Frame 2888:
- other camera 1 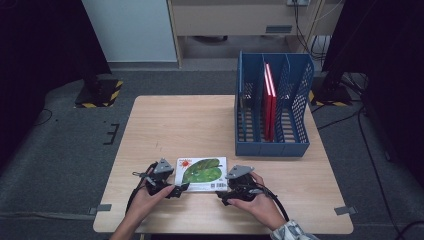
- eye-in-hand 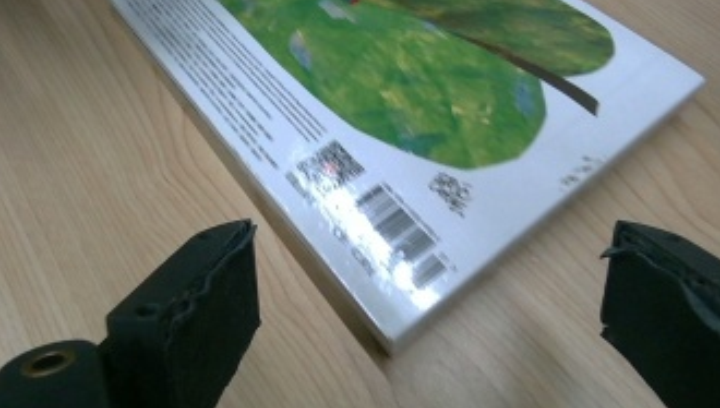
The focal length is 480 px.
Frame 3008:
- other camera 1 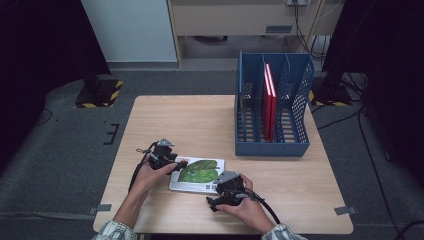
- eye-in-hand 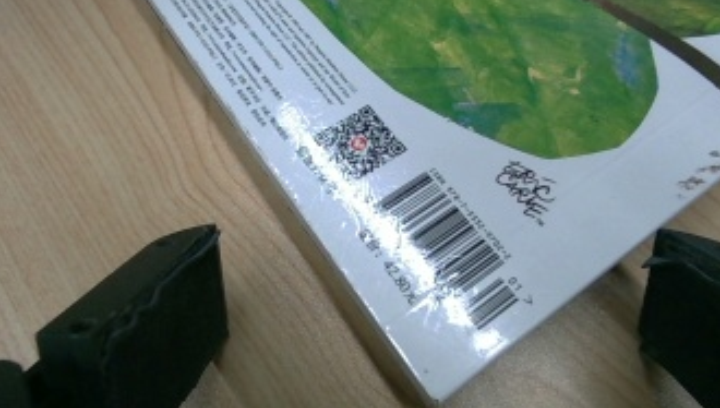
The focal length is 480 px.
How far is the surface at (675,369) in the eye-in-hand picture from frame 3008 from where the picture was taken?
The surface at (675,369) in the eye-in-hand picture from frame 3008 sits about 0.072 meters away.
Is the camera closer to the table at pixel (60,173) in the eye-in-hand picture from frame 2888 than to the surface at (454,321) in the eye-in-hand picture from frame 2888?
No
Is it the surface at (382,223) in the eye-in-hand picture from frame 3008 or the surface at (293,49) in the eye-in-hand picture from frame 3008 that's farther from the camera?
The surface at (293,49) in the eye-in-hand picture from frame 3008 is more distant.
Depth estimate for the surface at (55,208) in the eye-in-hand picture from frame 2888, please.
About 0.154 meters from the camera.
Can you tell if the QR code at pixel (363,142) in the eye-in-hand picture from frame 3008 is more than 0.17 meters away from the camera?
No
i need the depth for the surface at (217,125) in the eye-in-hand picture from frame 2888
It's about 0.153 meters away.
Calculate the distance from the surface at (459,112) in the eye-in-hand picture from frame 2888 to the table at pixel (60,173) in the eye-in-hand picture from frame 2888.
Best guess: 0.131 meters.
